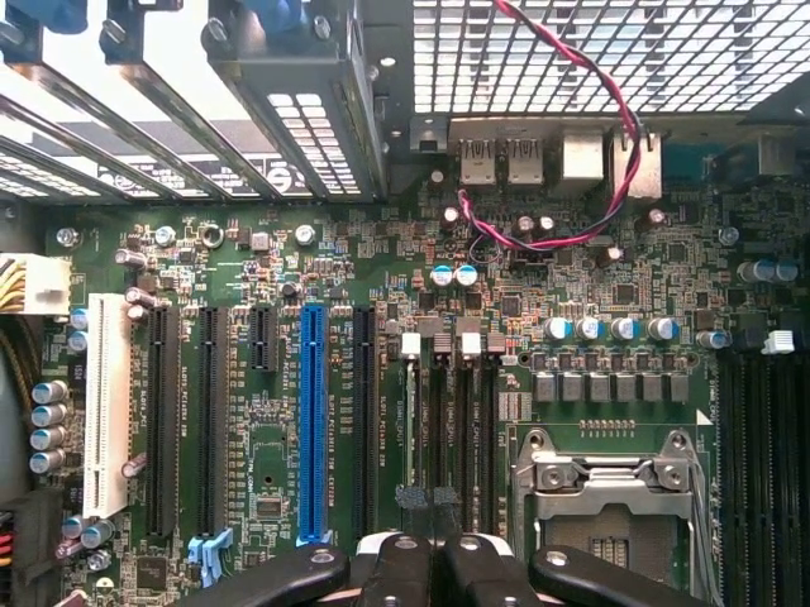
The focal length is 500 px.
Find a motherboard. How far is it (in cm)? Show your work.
Position in the image: (336, 373)
Endpoints: (68, 393), (718, 385)
Apparent span = sqrt((718 - 68)**2 + (393 - 385)**2) = 650 px
Actual span ~ 26.4 cm
Distance = focal length * actual span / apparent span = 500 * 26.4 / 650 = 20.3 cm
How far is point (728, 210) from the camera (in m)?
0.201
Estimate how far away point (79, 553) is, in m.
0.201
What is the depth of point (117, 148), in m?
0.150
